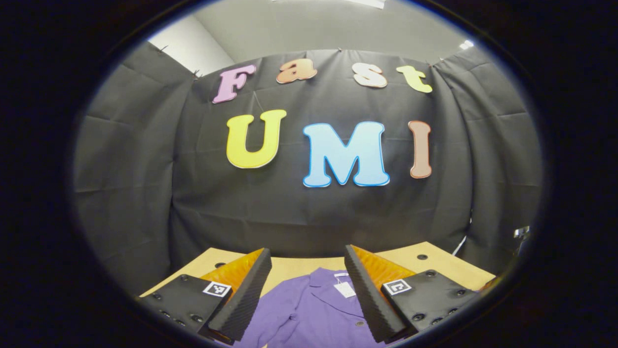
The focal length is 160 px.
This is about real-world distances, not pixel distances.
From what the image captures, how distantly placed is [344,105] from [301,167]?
0.436 m

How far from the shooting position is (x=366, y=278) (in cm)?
7.7

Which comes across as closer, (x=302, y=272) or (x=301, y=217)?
(x=302, y=272)

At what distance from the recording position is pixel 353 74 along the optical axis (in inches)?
29.72

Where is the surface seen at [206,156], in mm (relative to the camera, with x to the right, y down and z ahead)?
(-619, -120, 801)

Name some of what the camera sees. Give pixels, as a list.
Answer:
- light wooden table (436, 265)
- purple garment (307, 312)

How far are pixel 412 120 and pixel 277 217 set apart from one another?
916 millimetres

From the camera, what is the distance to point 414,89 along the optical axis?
2.277 ft

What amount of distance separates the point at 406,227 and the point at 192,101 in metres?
1.749

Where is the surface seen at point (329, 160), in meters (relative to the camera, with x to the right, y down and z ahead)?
(0.094, -0.069, 0.703)

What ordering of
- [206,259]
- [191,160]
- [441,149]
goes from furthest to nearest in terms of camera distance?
1. [191,160]
2. [441,149]
3. [206,259]

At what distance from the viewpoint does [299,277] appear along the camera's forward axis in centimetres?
47.8

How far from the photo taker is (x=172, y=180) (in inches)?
32.03

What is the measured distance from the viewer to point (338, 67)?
0.780 meters

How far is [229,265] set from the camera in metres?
0.095

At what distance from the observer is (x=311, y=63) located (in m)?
0.820

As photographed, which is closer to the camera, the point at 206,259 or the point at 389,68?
the point at 206,259

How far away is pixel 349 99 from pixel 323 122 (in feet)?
0.718
